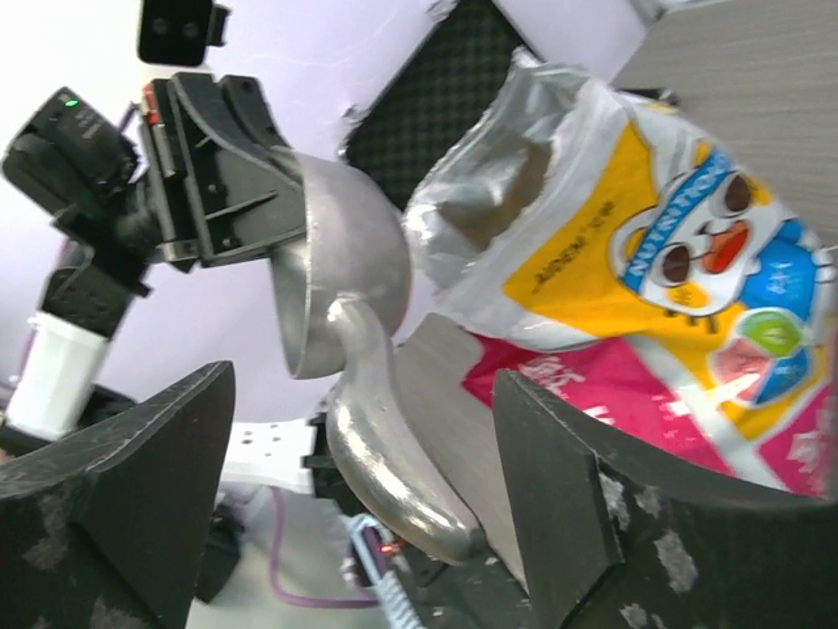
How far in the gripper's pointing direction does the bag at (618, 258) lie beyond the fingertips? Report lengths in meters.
0.135 m.

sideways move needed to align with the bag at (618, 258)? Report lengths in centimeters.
Right by 13.6 cm.

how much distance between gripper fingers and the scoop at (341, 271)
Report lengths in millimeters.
45 mm.

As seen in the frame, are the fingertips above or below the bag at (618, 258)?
Below.

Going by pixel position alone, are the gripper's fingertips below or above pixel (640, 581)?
Above.

